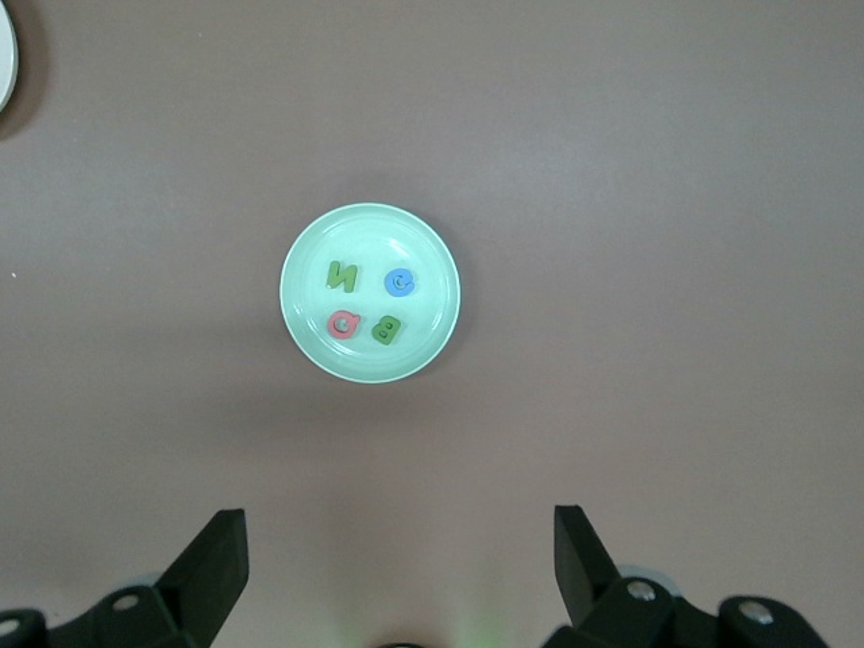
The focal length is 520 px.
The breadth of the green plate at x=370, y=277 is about 197 millimetres.
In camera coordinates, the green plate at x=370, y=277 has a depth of 591 millimetres.
